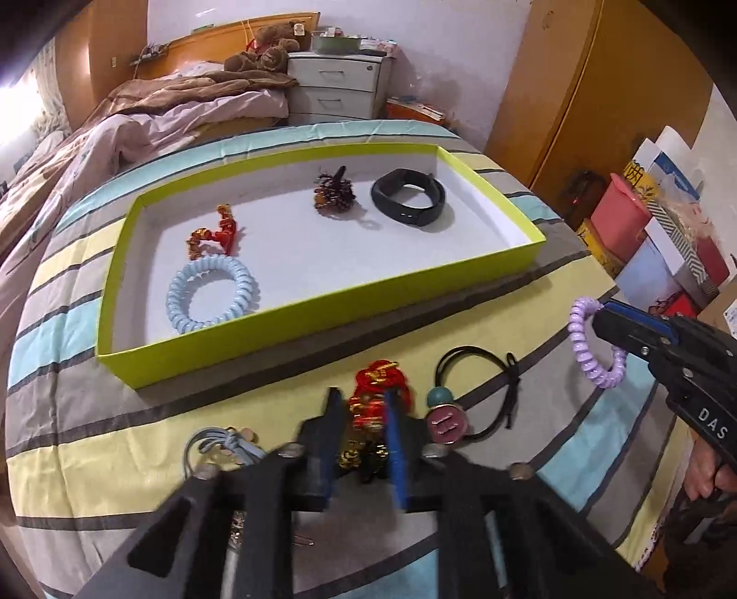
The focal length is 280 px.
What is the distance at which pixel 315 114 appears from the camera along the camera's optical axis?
0.986 m

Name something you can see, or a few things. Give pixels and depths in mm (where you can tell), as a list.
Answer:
- red charm (217, 231)
- green tray (323, 318): 131 mm
- black band (409, 203)
- red knot (376, 406): 115 mm
- black tie (479, 383)

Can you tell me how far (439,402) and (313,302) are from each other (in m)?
0.072

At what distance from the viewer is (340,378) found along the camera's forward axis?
134mm

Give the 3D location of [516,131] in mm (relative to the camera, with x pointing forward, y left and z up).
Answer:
(858, -629, 798)

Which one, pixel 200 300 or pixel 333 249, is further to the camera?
pixel 333 249

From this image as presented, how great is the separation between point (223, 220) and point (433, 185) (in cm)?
16.6

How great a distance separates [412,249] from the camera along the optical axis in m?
0.186

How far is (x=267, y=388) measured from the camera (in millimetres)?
125

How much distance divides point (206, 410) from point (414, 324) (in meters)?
0.117

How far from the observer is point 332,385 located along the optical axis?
13.1 centimetres

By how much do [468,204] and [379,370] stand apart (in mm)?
186

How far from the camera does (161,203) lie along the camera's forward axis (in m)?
0.167

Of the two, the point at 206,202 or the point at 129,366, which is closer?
the point at 129,366

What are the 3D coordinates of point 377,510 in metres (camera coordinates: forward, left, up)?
(0.102, -0.005, -0.080)

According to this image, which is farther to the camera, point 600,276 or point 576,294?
point 600,276

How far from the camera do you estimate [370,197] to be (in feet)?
0.707

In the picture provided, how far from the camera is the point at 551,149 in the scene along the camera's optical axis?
0.621 metres
